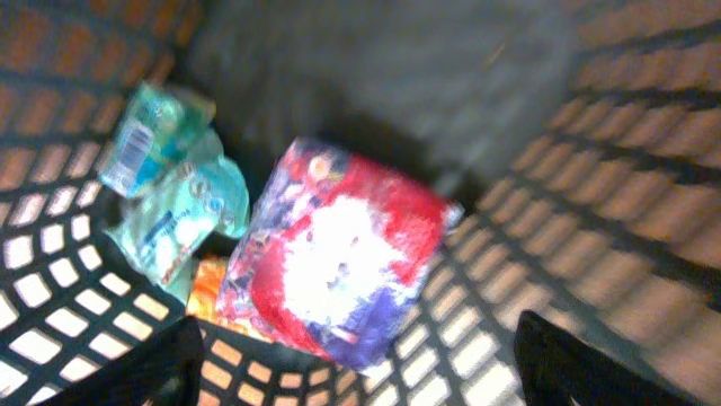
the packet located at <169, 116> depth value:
0.232 m
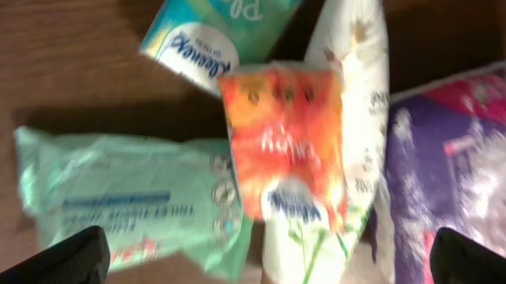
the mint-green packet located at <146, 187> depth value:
0.157 m
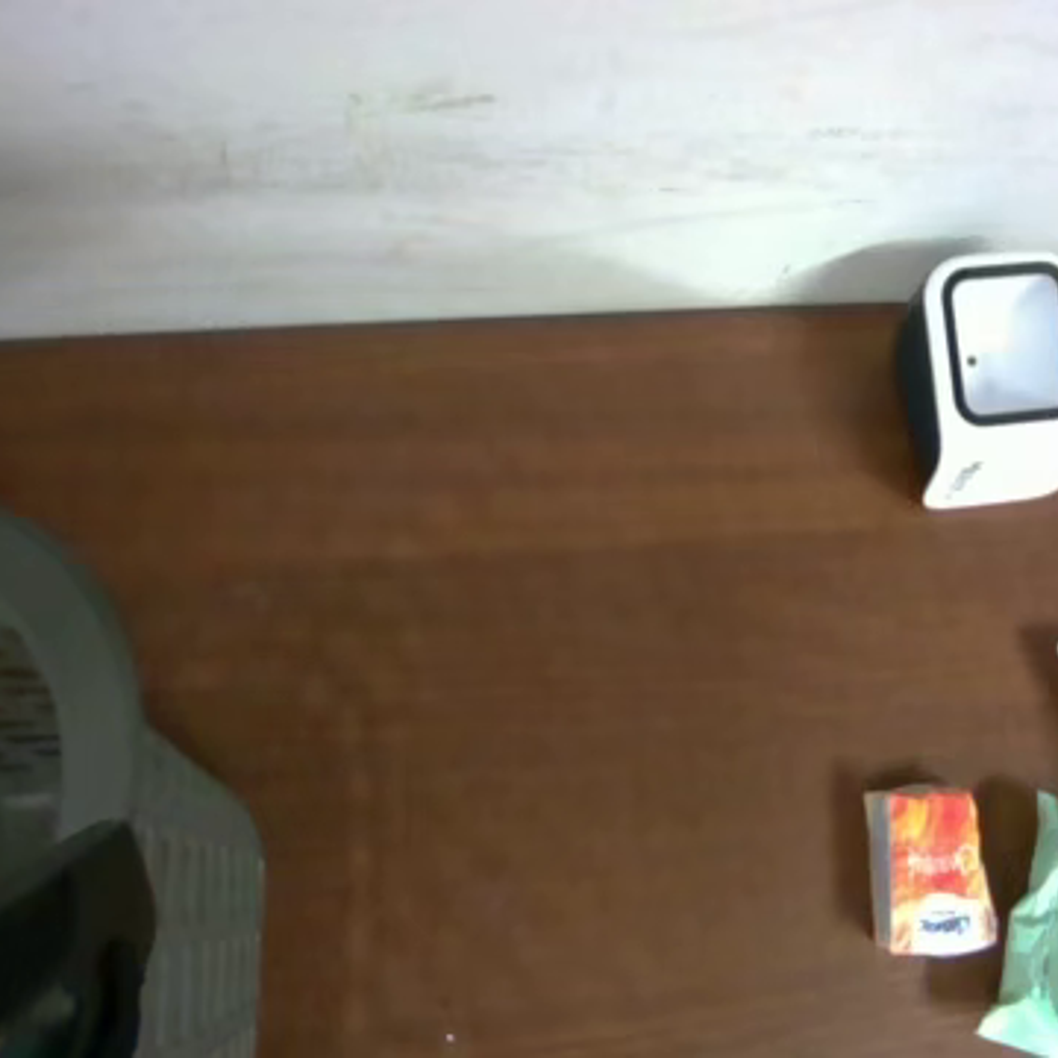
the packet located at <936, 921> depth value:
0.457 m
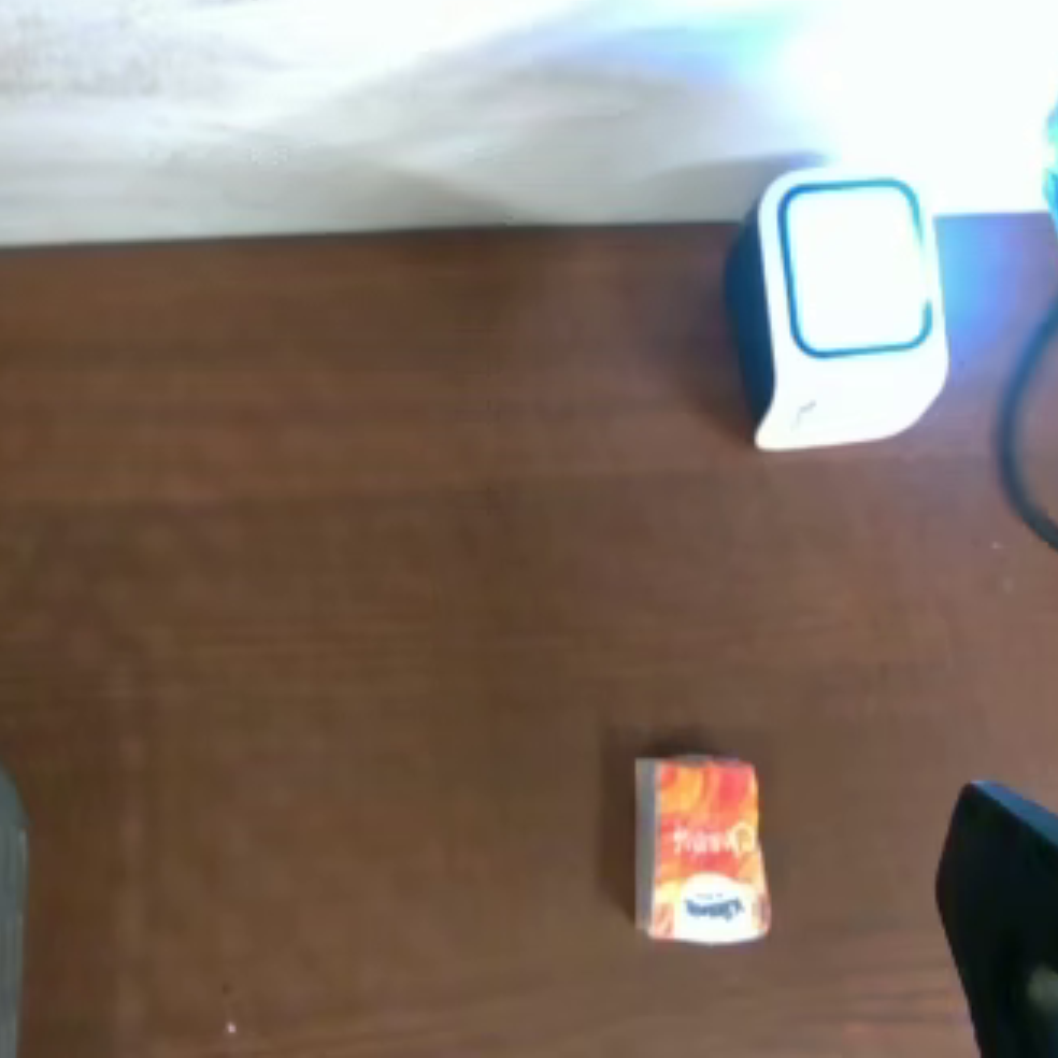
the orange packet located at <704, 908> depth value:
0.455 m
